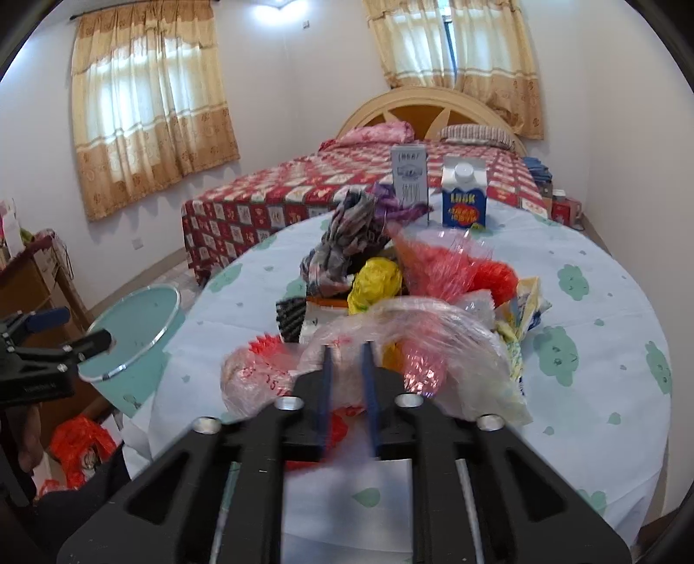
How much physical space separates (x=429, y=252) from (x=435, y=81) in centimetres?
266.2

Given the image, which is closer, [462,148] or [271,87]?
[462,148]

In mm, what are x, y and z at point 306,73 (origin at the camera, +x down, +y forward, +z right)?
(-2489, 2404, -428)

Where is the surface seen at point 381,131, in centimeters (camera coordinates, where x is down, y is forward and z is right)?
(-132.8, 203.9, 32.7)

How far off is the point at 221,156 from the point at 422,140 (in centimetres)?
192.8

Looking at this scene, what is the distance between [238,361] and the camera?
0.443ft

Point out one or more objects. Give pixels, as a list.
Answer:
- clear plastic bag (417, 343)

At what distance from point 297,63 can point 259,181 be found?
96.73 inches

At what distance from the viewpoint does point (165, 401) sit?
170mm

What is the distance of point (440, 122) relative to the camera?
6.695 feet

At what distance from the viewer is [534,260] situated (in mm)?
281

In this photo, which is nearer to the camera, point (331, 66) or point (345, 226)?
point (345, 226)

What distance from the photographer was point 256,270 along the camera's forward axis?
0.352m

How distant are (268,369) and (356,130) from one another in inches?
98.94

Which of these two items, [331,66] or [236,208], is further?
[331,66]

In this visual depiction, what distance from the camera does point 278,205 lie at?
858 millimetres

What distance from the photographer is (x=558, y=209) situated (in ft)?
5.323

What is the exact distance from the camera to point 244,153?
238.7cm
